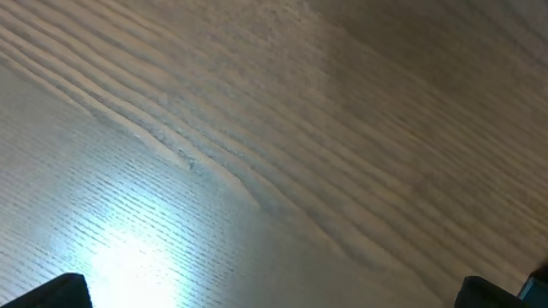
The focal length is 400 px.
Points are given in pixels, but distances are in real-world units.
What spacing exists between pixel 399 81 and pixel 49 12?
0.834 ft

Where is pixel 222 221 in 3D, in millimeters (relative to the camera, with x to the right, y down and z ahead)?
(-38, 50, 296)

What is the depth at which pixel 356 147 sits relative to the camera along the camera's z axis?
29.4cm

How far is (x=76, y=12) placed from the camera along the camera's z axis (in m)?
0.279

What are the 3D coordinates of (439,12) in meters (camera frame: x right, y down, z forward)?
(0.119, -0.101, 0.286)

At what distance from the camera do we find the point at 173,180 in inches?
11.50

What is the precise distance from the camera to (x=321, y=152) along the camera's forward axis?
0.293 meters

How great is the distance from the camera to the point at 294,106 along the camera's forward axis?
0.949 feet

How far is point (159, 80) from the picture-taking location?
285mm

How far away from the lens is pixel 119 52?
28.2 cm

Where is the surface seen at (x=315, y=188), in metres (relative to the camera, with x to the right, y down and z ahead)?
(0.031, 0.025, 0.296)

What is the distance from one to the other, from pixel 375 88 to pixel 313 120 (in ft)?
0.167

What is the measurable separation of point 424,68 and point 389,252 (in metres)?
0.139

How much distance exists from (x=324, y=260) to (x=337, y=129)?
0.326ft

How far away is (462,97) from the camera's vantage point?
29.2cm

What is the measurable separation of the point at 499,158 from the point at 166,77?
9.95 inches

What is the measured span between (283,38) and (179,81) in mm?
81

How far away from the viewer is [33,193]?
0.290m
